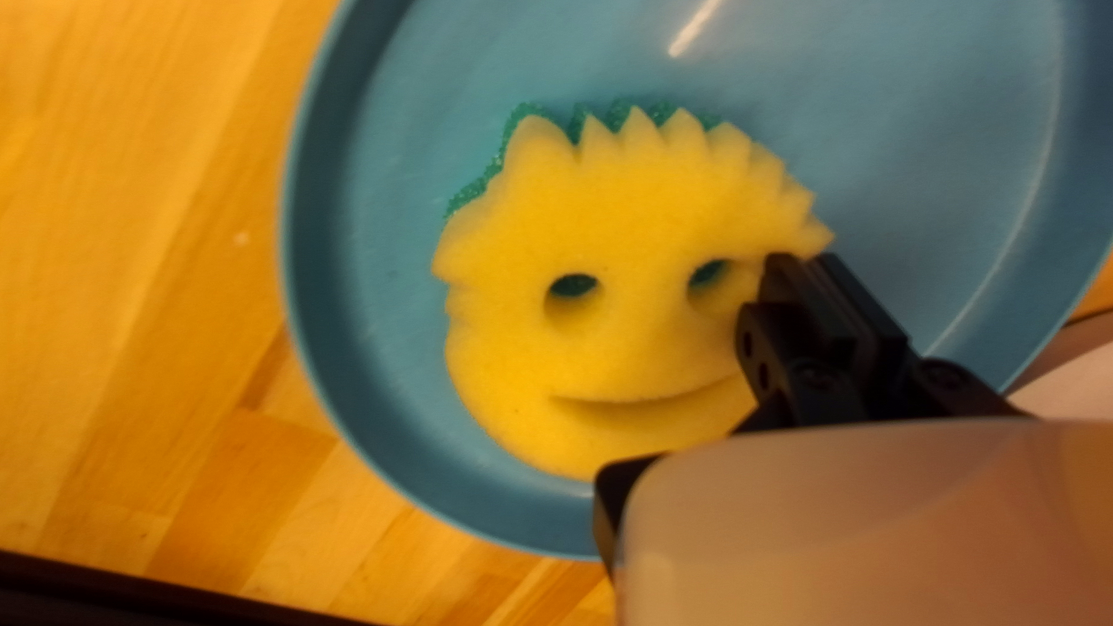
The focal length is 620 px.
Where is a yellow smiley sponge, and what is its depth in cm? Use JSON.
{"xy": [603, 220], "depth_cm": 14.1}
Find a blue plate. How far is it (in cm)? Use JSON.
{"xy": [395, 347], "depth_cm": 19.2}
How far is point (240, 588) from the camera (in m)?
0.244
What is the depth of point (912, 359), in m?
0.116
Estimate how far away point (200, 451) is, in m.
0.205
